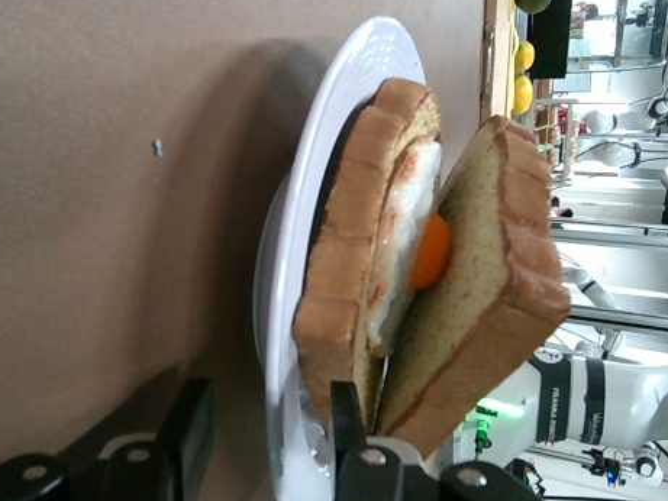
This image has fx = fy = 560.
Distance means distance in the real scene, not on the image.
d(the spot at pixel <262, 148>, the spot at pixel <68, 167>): 9.1 centimeters
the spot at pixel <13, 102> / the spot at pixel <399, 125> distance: 13.5 centimeters
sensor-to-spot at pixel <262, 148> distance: 20.1 centimeters
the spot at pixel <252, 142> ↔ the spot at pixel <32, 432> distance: 11.4 centimeters
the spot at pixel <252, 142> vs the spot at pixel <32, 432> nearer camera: the spot at pixel <32, 432>
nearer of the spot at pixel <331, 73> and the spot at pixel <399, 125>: the spot at pixel <331, 73>
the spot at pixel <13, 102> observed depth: 10.4 centimeters
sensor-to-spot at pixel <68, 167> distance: 11.9 centimeters
